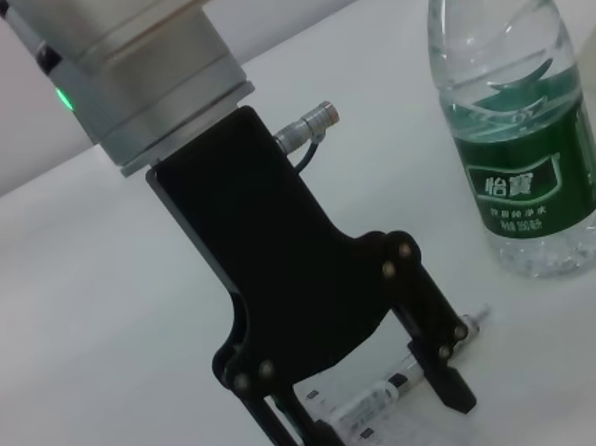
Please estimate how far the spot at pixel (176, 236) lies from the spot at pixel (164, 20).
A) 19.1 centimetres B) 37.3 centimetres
B
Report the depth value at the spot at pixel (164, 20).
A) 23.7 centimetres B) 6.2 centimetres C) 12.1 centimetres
A
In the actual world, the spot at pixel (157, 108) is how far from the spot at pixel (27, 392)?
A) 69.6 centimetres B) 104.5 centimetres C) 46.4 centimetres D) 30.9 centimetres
D
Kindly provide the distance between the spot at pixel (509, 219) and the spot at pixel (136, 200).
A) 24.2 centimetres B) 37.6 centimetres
B
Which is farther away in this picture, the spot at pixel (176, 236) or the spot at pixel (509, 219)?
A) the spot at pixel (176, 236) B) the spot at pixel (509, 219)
A
